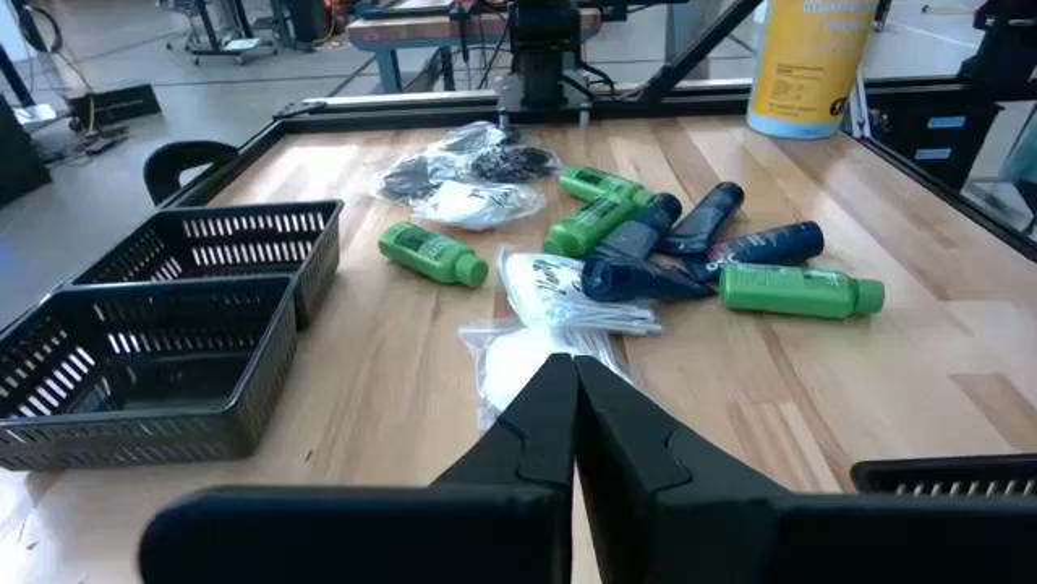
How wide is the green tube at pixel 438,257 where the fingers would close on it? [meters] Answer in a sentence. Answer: Measured across, the green tube at pixel 438,257 comes to 0.036 meters.
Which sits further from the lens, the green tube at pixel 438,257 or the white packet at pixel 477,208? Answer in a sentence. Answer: In terms of distance to the camera, between the white packet at pixel 477,208 and the green tube at pixel 438,257 the larger belongs to the white packet.
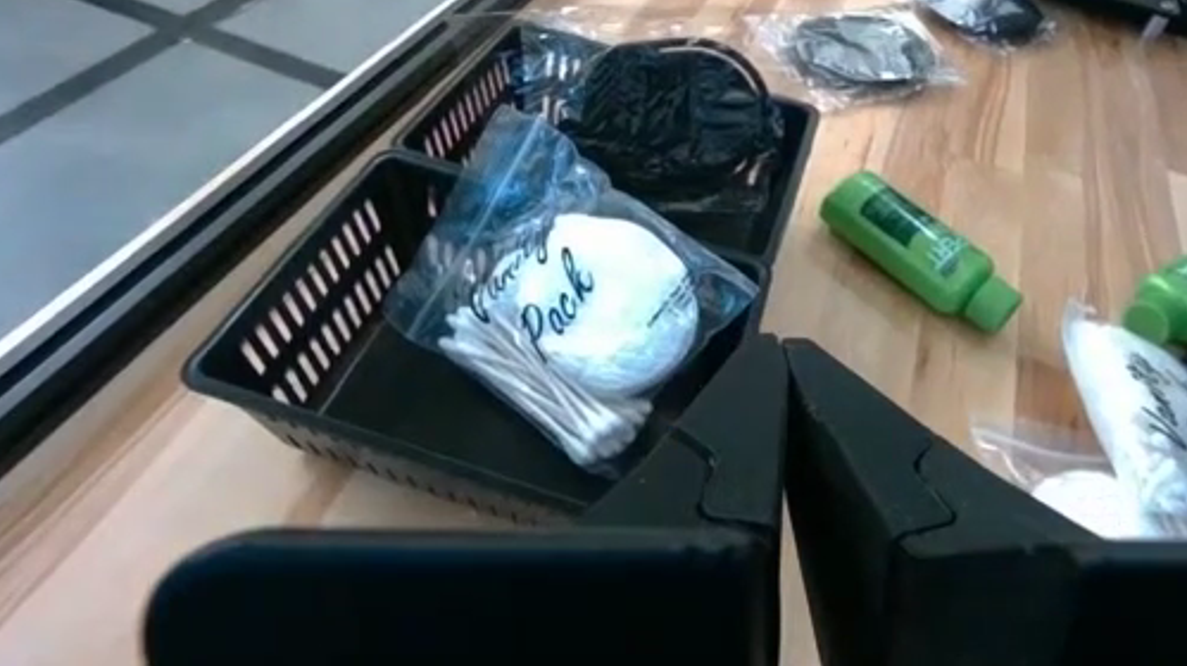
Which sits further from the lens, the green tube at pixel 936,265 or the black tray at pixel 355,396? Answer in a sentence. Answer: In terms of distance to the camera, between the black tray at pixel 355,396 and the green tube at pixel 936,265 the larger belongs to the green tube.
